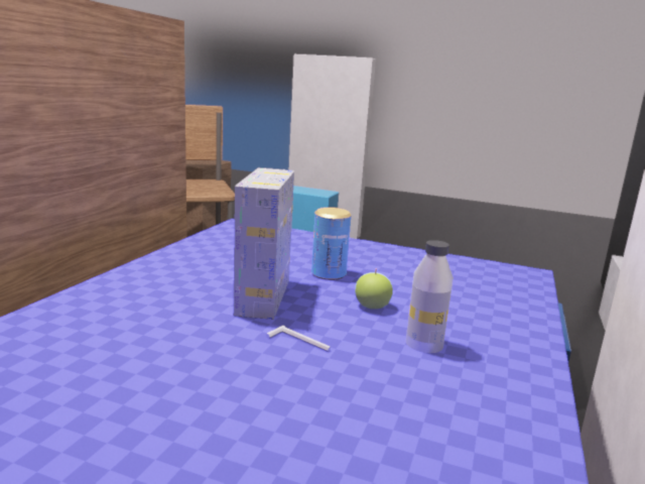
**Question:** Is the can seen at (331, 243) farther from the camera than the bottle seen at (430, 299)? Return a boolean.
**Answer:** true

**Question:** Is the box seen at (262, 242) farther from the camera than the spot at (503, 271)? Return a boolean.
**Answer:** false

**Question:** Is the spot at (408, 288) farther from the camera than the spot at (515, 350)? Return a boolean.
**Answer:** true

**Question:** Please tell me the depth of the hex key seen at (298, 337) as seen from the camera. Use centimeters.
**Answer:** about 73.1 centimeters

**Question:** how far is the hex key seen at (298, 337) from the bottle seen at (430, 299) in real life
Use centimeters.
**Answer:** about 18.8 centimeters

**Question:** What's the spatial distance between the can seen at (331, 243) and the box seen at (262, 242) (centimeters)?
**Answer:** about 20.8 centimeters

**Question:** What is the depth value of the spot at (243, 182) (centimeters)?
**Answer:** about 76.3 centimeters

